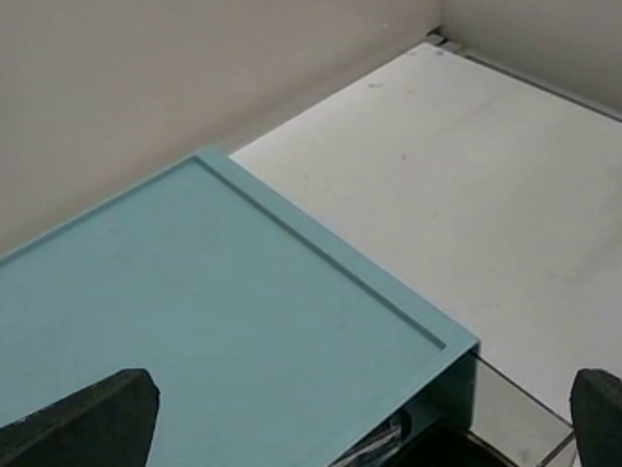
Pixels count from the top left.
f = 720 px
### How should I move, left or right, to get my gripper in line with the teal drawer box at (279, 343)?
Left.

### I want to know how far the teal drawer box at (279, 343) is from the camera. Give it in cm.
About 34.4 cm.

